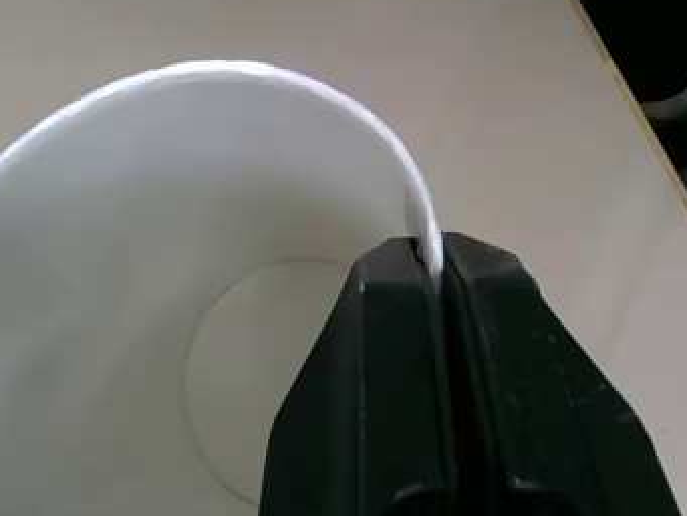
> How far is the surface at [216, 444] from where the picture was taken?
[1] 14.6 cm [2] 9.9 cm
1
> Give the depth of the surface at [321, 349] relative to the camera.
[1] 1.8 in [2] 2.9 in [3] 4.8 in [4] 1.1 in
2
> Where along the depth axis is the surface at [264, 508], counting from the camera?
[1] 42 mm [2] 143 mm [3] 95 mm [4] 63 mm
4
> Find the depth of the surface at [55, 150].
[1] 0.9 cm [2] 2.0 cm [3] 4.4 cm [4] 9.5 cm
4
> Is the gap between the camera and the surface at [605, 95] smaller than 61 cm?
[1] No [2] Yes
2
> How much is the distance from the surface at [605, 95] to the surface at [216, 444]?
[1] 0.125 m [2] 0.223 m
2
